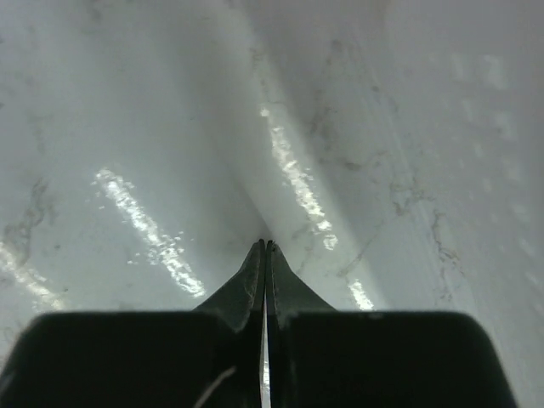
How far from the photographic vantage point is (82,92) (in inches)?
4.70

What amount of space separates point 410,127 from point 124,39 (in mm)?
117

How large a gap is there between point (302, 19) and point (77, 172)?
0.104 meters

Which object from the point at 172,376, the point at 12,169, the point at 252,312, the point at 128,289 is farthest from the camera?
the point at 128,289

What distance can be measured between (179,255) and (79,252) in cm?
4.2

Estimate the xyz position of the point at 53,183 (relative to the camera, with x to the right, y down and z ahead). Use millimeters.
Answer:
(-85, -8, 129)

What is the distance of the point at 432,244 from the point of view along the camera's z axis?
0.166 metres

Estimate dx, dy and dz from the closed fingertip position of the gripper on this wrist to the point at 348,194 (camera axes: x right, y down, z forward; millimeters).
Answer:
(37, -25, 0)

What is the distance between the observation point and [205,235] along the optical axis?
0.146 m

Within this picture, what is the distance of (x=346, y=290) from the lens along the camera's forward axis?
168 mm

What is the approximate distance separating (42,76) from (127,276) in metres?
0.085

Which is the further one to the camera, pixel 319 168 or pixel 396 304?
pixel 396 304

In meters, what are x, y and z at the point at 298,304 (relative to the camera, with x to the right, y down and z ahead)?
(0.007, 0.024, 0.081)

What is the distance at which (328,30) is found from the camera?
12.4 centimetres

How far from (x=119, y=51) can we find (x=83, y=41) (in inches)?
0.47

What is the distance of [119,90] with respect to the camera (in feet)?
0.397

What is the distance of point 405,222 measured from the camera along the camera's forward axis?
159 mm

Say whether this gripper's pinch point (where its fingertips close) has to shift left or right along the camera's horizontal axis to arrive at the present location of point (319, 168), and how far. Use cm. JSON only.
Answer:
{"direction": "right", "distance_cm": 2.3}

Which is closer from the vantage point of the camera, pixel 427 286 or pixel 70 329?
pixel 70 329

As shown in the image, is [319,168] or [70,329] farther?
[319,168]

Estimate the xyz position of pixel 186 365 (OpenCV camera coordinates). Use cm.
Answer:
(-0.8, 1.5, 3.1)

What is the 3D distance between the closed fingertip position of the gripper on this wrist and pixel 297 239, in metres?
0.016

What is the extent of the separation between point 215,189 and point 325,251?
0.195ft

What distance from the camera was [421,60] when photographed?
5.23 inches

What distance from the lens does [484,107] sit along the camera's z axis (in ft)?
0.472

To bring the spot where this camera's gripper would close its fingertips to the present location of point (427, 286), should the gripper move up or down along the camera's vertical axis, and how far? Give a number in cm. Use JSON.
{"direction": "down", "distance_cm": 2.3}

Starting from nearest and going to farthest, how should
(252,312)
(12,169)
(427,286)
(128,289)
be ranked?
(252,312), (12,169), (128,289), (427,286)
